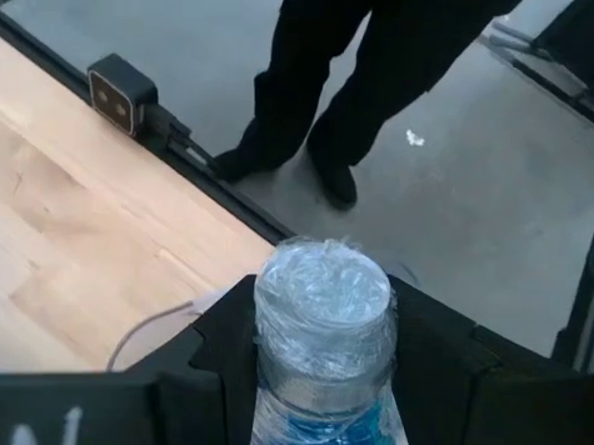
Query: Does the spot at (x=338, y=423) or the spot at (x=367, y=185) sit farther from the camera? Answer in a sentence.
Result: The spot at (x=367, y=185) is farther.
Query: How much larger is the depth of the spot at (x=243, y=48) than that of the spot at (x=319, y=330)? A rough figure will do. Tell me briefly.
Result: by 146 cm
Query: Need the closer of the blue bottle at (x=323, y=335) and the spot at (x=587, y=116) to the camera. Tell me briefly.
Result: The blue bottle at (x=323, y=335), by the look of it.
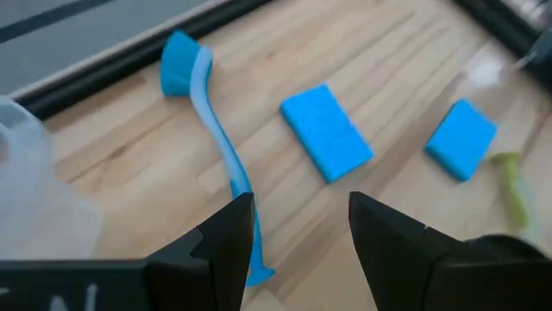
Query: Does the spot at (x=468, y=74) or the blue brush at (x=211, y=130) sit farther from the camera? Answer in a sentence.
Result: The spot at (x=468, y=74) is farther.
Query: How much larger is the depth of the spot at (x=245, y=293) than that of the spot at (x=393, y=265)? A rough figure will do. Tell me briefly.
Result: by 17 cm
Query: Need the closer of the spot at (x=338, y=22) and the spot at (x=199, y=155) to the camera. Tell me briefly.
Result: The spot at (x=199, y=155), by the look of it.
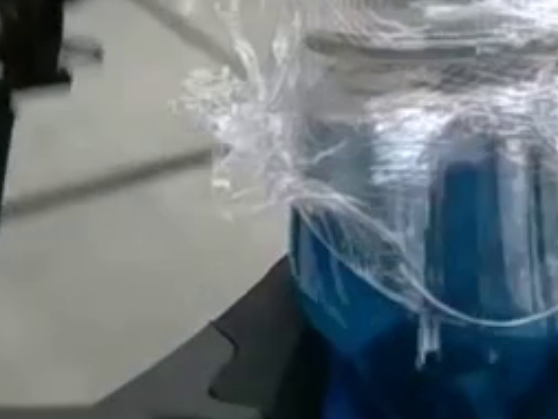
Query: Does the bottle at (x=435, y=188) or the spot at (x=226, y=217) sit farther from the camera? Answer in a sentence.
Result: The spot at (x=226, y=217) is farther.
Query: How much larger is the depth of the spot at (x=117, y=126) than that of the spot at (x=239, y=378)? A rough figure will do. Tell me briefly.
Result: by 227 cm
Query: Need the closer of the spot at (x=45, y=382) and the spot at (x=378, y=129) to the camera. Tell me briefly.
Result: The spot at (x=378, y=129), by the look of it.
